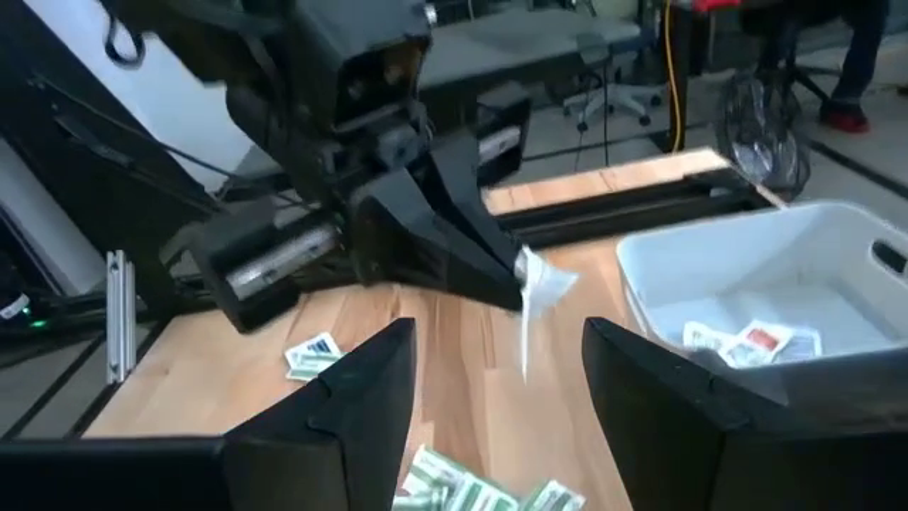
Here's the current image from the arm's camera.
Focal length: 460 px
> A hand reaching in from which edge of the photo is less likely to knock the white bin @ (783,267), right or left?
left
> If this image were split down the middle into two tiles, which tile would lack the part of the white bin @ (783,267), left or right?
left
